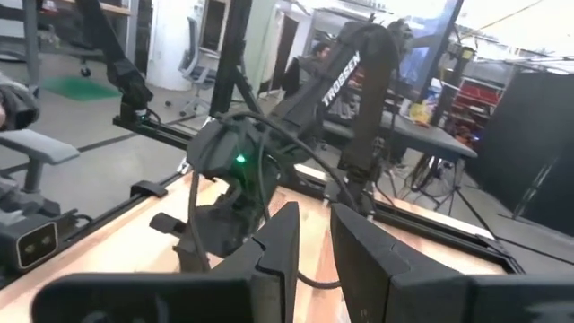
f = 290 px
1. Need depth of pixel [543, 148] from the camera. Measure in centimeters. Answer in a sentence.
It's roughly 347.4 centimeters from the lens.
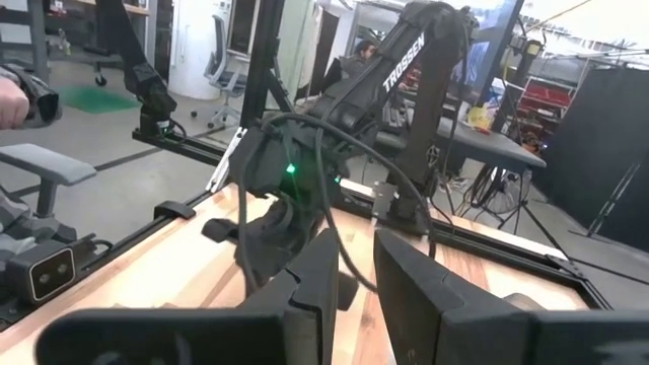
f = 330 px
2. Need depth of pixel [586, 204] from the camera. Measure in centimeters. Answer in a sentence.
It's roughly 372.0 centimeters from the lens.
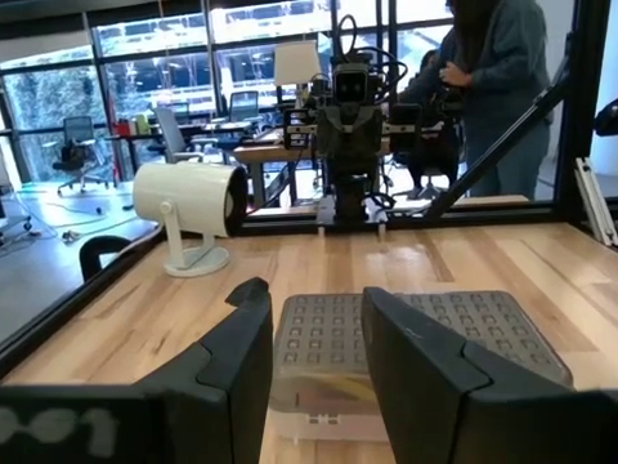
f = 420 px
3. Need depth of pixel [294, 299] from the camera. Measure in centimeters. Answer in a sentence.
It's roughly 37.6 centimeters from the lens.
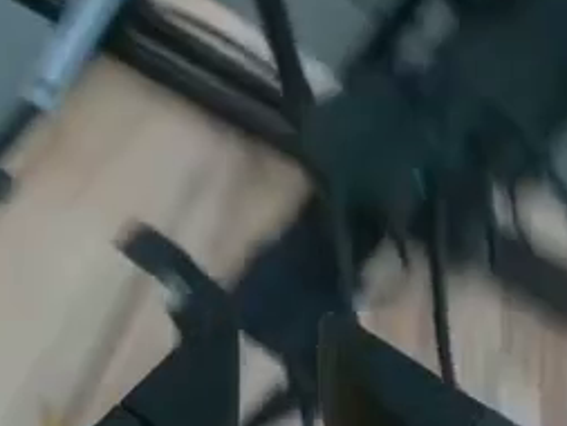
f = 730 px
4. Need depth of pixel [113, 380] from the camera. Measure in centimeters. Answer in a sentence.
It's roughly 47.0 centimeters from the lens.
